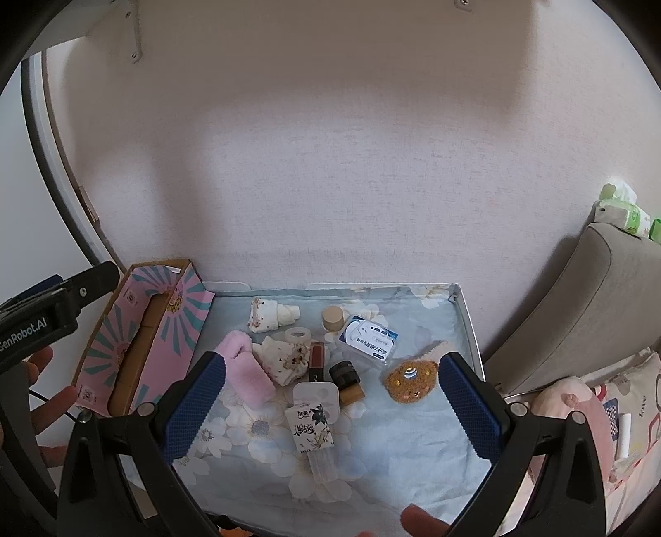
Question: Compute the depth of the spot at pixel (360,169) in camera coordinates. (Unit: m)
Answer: 0.290 m

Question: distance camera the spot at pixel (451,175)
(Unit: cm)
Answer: 27.9 cm

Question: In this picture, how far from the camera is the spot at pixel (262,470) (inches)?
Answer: 10.5 in

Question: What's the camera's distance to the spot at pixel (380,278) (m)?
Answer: 0.426 m

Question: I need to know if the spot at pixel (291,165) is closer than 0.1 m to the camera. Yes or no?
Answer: no

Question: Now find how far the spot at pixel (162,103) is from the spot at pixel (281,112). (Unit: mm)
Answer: 165 mm

